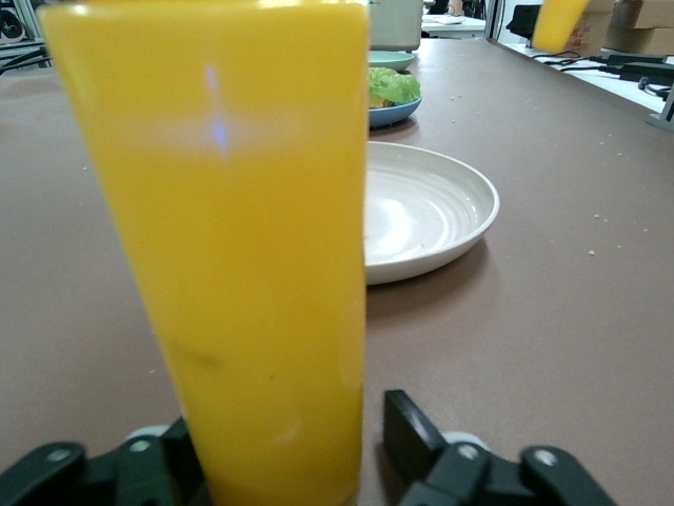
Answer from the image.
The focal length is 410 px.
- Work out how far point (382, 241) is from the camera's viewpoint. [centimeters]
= 25.3
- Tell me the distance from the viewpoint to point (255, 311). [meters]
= 0.071
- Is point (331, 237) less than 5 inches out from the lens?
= Yes
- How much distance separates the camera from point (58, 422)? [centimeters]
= 15.3
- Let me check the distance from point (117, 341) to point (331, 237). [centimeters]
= 16.3
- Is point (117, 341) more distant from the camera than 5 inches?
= Yes
